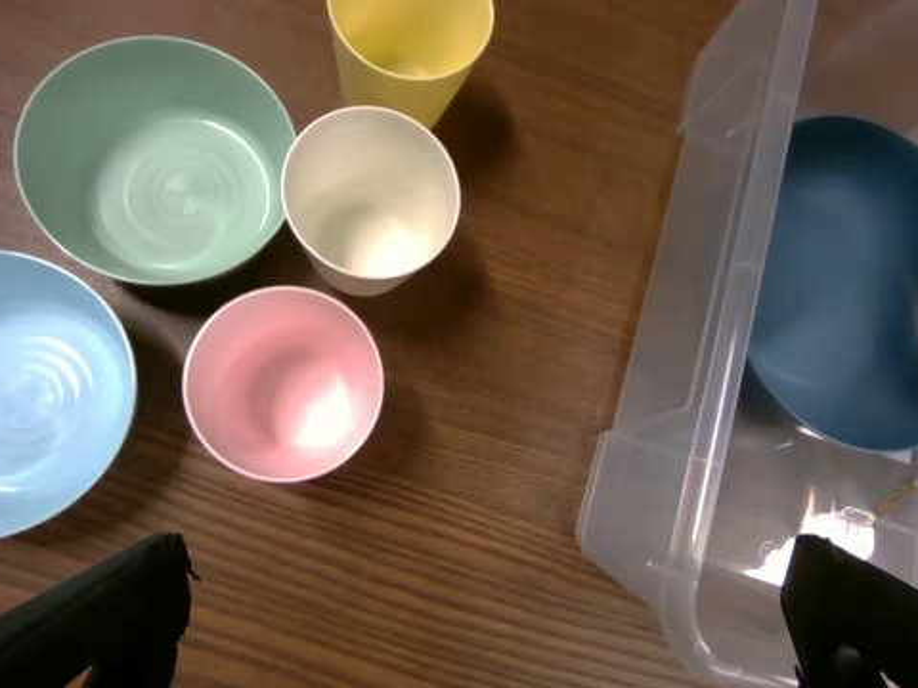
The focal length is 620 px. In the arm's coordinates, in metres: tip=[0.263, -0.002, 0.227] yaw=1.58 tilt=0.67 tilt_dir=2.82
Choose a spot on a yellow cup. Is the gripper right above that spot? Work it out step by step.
Yellow cup: at (410, 41)
Where the gripper would land: (376, 483)
Error right in the image: about 0.008 m
Error up in the image: about 0.245 m
Image right, in the arm's axes = (cos(yaw), sin(yaw)) = (cos(1.58), sin(1.58)) = (-0.009, 1.000)
Image up, in the arm's axes = (-sin(yaw), cos(yaw)) = (-1.000, -0.009)
Move = error right * image right + error up * image up = 0.008 * (-0.009, 1.000) + 0.245 * (-1.000, -0.009) = (-0.245, 0.006) m
Goal = tip + move = (0.263, -0.002) + (-0.245, 0.006) = (0.018, 0.004) m
Distance to move = sqrt((-0.245)^2 + 0.006^2) = 0.245 m
Lined up (within 0.02 m)? 0.245 >= 0.02, so no
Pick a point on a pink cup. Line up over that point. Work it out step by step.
Pink cup: at (284, 369)
Where the gripper would land: (376, 483)
Error right in the image: about -0.049 m
Error up in the image: about 0.056 m
Image right, in the arm's axes = (cos(yaw), sin(yaw)) = (cos(1.58), sin(1.58)) = (-0.009, 1.000)
Image up, in the arm's axes = (-sin(yaw), cos(yaw)) = (-1.000, -0.009)
Move = error right * image right + error up * image up = -0.049 * (-0.009, 1.000) + 0.056 * (-1.000, -0.009) = (-0.056, -0.050) m
Goal = tip + move = (0.263, -0.002) + (-0.056, -0.050) = (0.207, -0.052) m
Distance to move = sqrt((-0.056)^2 + (-0.050)^2) = 0.075 m
Lined up to begin with (within 0.02 m)? 0.075 >= 0.02, so no
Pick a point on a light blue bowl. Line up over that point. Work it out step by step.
Light blue bowl: at (6, 371)
Where the gripper would land: (376, 483)
Error right in the image: about -0.176 m
Error up in the image: about 0.053 m
Image right, in the arm's axes = (cos(yaw), sin(yaw)) = (cos(1.58), sin(1.58)) = (-0.009, 1.000)
Image up, in the arm's axes = (-sin(yaw), cos(yaw)) = (-1.000, -0.009)
Move = error right * image right + error up * image up = -0.176 * (-0.009, 1.000) + 0.053 * (-1.000, -0.009) = (-0.051, -0.176) m
Goal = tip + move = (0.263, -0.002) + (-0.051, -0.176) = (0.212, -0.178) m
Distance to move = sqrt((-0.051)^2 + (-0.176)^2) = 0.183 m
Lined up to begin with (within 0.02 m)? 0.183 >= 0.02, so no
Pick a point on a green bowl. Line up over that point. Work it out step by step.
Green bowl: at (155, 130)
Where the gripper would land: (376, 483)
Error right in the image: about -0.121 m
Error up in the image: about 0.181 m
Image right, in the arm's axes = (cos(yaw), sin(yaw)) = (cos(1.58), sin(1.58)) = (-0.009, 1.000)
Image up, in the arm's axes = (-sin(yaw), cos(yaw)) = (-1.000, -0.009)
Move = error right * image right + error up * image up = -0.121 * (-0.009, 1.000) + 0.181 * (-1.000, -0.009) = (-0.180, -0.123) m
Goal = tip + move = (0.263, -0.002) + (-0.180, -0.123) = (0.083, -0.125) m
Distance to move = sqrt((-0.180)^2 + (-0.123)^2) = 0.218 m
Lined up to begin with (within 0.02 m)? 0.218 >= 0.02, so no
